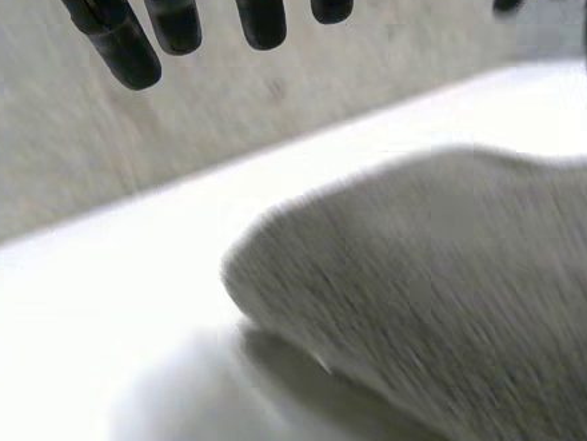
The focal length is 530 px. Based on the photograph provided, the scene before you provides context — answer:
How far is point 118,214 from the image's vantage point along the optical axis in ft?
1.94

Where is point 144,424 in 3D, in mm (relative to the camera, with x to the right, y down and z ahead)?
(-82, 112, 297)

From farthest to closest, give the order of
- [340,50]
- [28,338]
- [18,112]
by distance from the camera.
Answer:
1. [340,50]
2. [18,112]
3. [28,338]

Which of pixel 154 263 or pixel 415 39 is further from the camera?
pixel 415 39

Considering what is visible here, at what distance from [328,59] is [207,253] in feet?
1.19

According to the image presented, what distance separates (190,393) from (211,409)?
21 millimetres

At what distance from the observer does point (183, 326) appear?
0.38m

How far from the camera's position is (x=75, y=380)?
1.136 feet

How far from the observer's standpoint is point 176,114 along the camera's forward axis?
0.63 metres

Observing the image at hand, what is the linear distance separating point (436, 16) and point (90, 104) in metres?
0.50

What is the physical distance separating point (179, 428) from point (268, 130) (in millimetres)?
462

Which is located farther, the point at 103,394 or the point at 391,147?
the point at 391,147

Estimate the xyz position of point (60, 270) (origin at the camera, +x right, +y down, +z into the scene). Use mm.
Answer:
(-208, 45, 493)

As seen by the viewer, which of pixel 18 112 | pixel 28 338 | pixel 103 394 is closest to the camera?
pixel 103 394

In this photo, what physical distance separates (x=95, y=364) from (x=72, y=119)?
32.7 centimetres

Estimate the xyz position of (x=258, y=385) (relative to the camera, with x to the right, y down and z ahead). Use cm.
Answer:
(-2.0, 9.5, 30.5)

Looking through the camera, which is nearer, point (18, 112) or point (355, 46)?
point (18, 112)

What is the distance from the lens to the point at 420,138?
60.7cm

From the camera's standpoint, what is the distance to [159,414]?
0.989 feet

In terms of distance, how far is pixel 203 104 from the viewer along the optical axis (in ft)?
2.12

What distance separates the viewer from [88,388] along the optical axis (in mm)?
336

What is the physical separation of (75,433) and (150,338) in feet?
0.27

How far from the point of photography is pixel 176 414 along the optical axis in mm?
298
